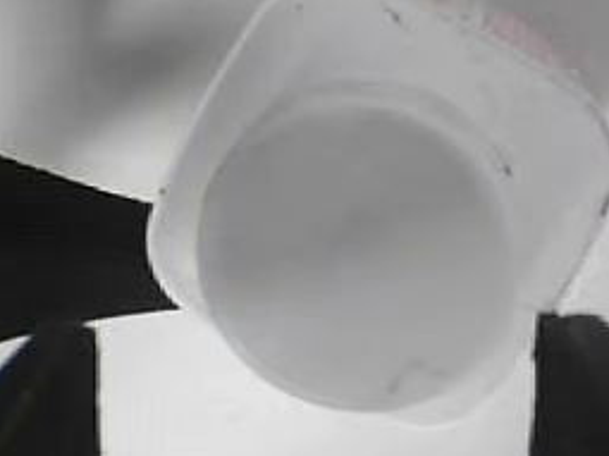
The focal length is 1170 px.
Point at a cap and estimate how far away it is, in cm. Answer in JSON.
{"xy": [359, 239], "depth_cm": 13.7}
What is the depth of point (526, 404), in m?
0.269
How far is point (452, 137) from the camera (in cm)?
13.7
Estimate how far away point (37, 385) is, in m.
0.101
